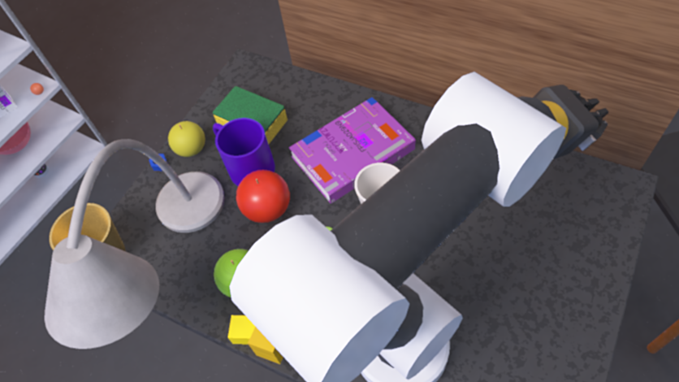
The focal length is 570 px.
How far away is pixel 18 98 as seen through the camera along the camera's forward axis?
6.195ft

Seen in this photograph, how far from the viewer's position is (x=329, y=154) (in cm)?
92.8

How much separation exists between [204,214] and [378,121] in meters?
0.32

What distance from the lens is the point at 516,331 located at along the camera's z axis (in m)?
0.78

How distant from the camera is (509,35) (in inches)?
39.98

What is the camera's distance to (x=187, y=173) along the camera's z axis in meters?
0.94

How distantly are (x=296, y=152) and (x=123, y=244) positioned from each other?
308 millimetres

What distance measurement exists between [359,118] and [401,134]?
79mm

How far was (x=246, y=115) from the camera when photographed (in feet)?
3.19

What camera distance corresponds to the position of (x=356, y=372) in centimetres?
45.7

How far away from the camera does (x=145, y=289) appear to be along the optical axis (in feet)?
2.13

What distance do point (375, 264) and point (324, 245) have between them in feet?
0.14

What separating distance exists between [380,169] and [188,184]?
0.32 metres

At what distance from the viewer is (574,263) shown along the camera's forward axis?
819mm

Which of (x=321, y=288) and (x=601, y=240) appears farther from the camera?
(x=601, y=240)

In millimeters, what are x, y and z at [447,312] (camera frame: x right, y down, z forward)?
(118, 134, 629)

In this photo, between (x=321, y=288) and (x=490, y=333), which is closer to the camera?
(x=321, y=288)

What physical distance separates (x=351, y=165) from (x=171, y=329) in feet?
3.76

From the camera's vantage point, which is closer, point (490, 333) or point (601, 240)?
point (490, 333)

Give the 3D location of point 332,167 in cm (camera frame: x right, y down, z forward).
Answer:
(-1.1, -3.7, 91.4)

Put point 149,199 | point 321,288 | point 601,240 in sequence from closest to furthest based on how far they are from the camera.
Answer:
point 321,288 → point 601,240 → point 149,199

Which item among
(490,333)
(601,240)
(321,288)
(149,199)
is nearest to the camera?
(321,288)

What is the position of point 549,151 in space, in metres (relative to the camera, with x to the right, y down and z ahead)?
(0.208, -0.039, 0.567)
